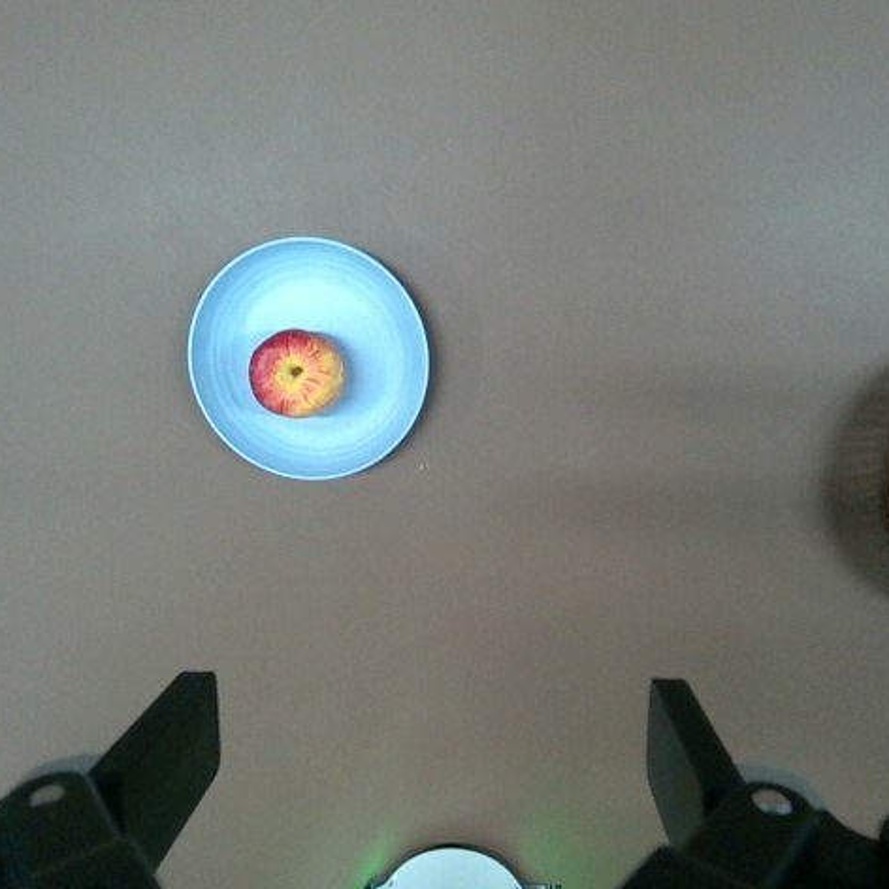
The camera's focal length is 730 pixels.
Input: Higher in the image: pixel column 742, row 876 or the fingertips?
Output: The fingertips.
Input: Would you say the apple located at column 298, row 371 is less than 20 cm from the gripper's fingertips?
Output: No.
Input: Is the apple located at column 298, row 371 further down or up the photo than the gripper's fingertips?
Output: Up.
